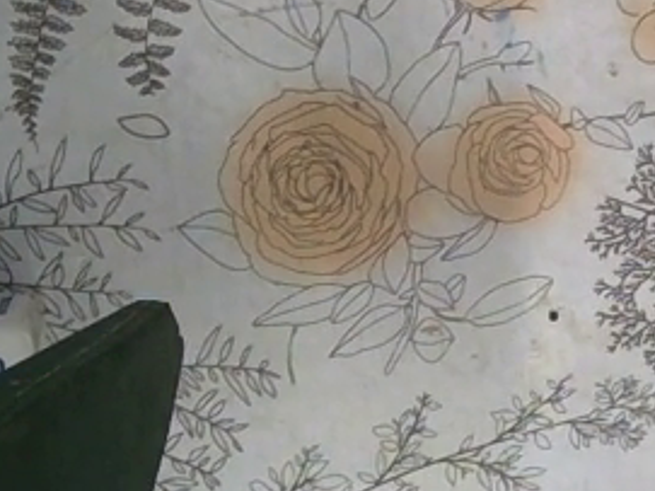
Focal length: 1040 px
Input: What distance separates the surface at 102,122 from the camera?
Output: 20.5 centimetres.
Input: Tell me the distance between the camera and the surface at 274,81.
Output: 20.8 centimetres.
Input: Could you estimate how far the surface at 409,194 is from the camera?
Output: 21.7 centimetres.
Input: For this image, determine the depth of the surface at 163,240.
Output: 21.2 centimetres.
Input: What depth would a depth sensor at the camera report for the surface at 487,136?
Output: 21.7 centimetres.
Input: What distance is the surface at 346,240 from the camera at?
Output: 21.7 centimetres.
